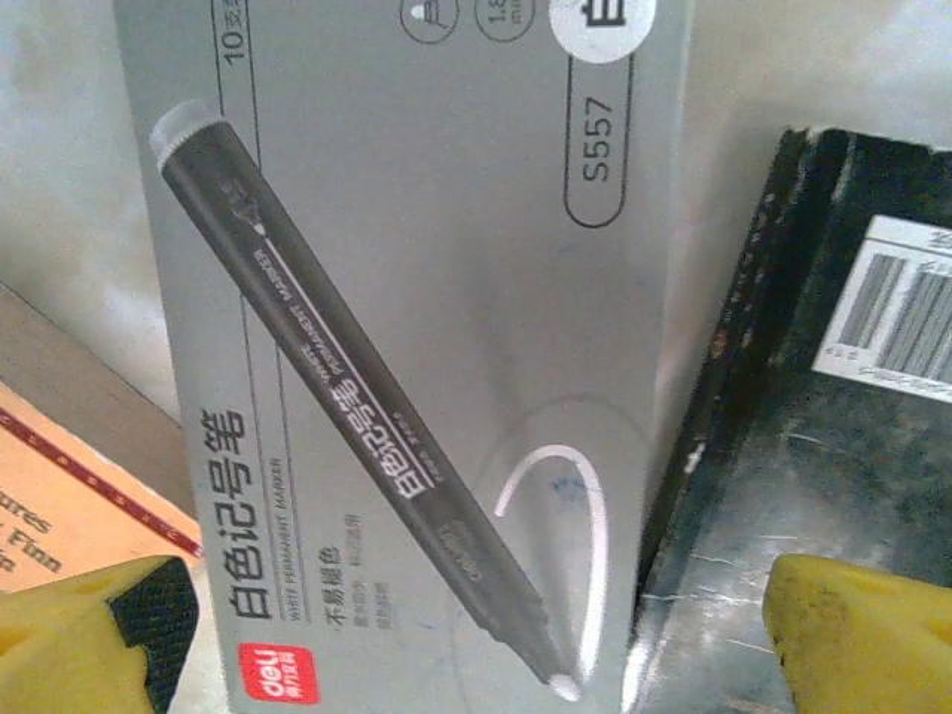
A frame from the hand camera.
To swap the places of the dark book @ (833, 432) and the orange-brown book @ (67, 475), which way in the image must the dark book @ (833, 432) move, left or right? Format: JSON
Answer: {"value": "left"}
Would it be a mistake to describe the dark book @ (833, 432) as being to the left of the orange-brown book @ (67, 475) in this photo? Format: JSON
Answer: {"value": "yes"}
